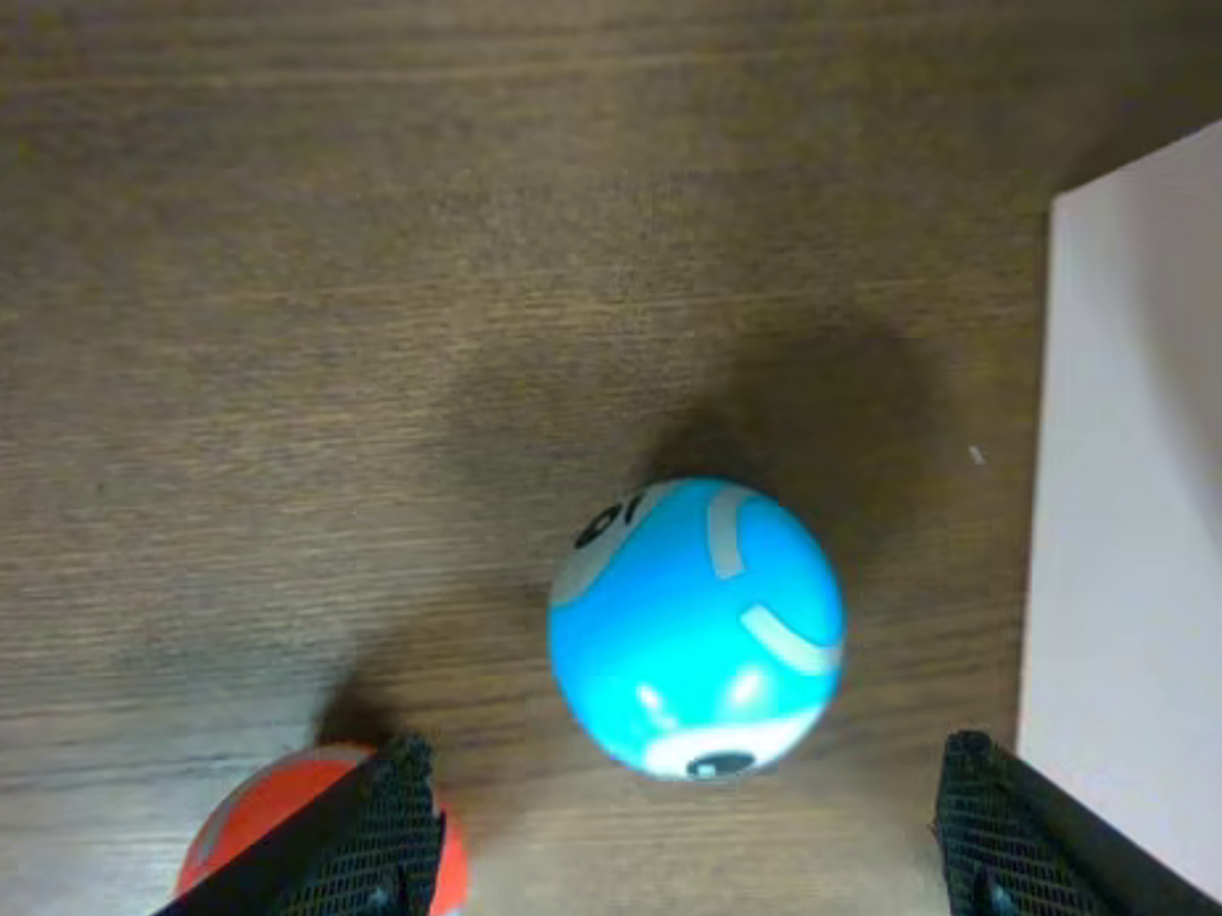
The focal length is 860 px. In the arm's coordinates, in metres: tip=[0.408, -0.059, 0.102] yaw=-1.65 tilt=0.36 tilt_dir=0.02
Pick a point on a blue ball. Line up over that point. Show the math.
Blue ball: pixel (698, 621)
Where the gripper would land: (703, 634)
Offset right in the image: about -0.001 m
Offset up in the image: about 0.002 m
Image right, in the arm's axes = (cos(yaw), sin(yaw)) = (cos(-1.65), sin(-1.65)) = (-0.079, -0.997)
Image up, in the arm's axes = (-sin(yaw), cos(yaw)) = (0.997, -0.079)
Move = offset right * image right + offset up * image up = -0.001 * (-0.079, -0.997) + 0.002 * (0.997, -0.079) = (0.002, 0.001) m
Goal = tip + move = (0.408, -0.059) + (0.002, 0.001) = (0.410, -0.058) m
Length of the move = sqrt(0.002^2 + 0.001^2) = 0.002 m
Lined up before the move (within 0.02 m)? 0.002 < 0.02, so yes
